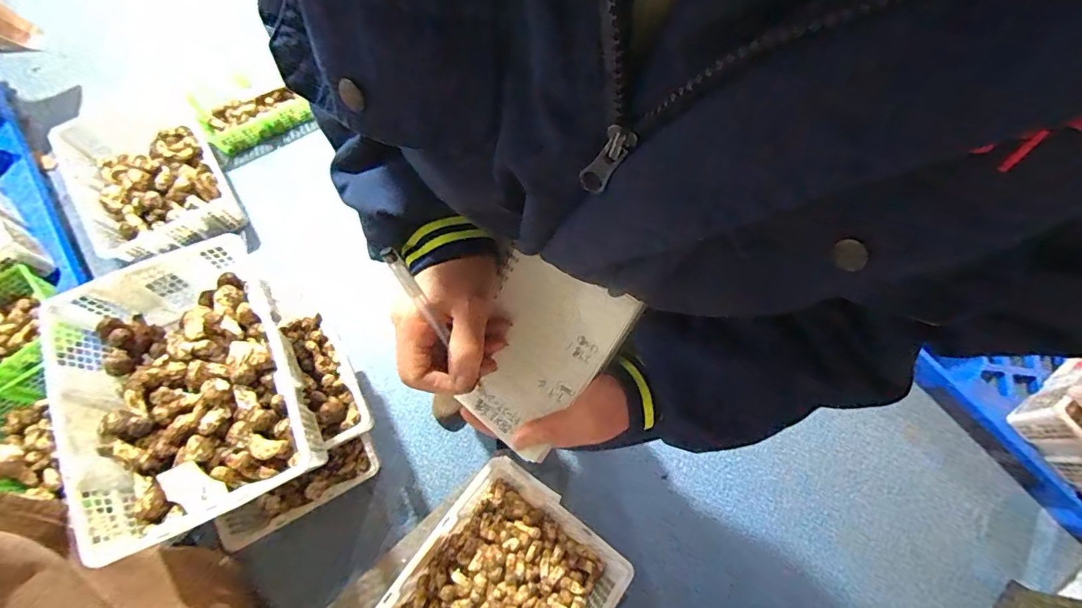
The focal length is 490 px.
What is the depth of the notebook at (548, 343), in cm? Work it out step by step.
Edge pixels: (598, 285), (522, 458)
True size ≈ 14.5 cm
Apparent size = sqrt((598 - 522)^2 + (458 - 285)^2) = 189 px
Depth = focal length * true size / apparent size = 490 * 14.5 / 189 = 37.6 cm
